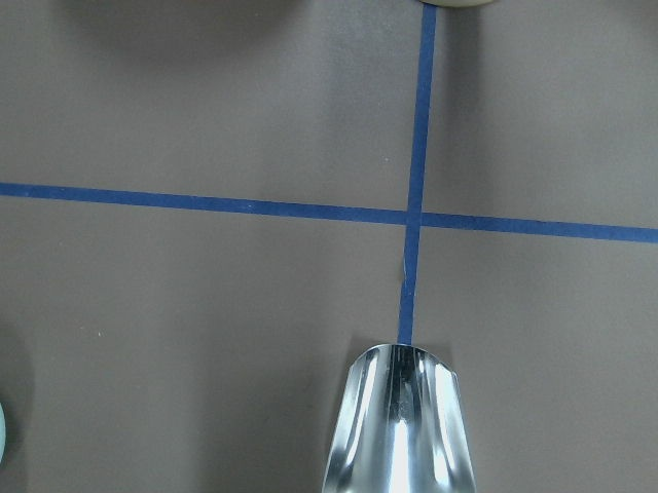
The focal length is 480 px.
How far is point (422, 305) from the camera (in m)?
0.334
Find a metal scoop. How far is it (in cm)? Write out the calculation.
Pixel: (401, 435)
Edge pixels: (338, 418), (462, 418)
Span in the image = 462 - 338 = 124 px
True span: about 8.1 cm
Distance from the camera = focal length * true span / span in the image = 480 * 8.1 / 124 = 31.4 cm
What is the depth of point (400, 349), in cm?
32.2
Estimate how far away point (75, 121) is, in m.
0.356
